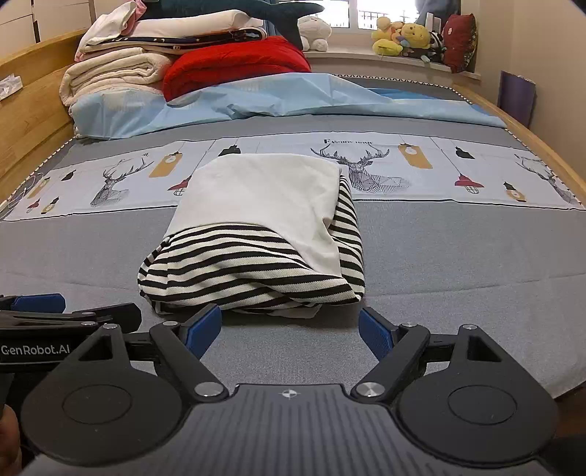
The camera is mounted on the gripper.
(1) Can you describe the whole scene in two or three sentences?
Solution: A bed with a grey sheet and a white band printed with deer fills most of the view, with a white and black-striped bundle of fabric lying on it. Folded blankets, a red item and a light blue cloth are at the far end, with soft toys on a ledge by the window behind. The black fingers of a gripper reach in from the bottom of the photo.
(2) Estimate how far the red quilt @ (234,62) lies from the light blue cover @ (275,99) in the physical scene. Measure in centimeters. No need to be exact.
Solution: 22
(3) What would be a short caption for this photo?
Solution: Gripper facing bundled bedding on a bed
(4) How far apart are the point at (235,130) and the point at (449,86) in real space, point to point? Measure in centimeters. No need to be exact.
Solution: 124
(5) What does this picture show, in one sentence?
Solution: A black gripper is held over a grey bed with a bundle of white and black-striped fabric in the middle and more folded bedding at the far end.
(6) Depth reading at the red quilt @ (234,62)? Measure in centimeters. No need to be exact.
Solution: 80
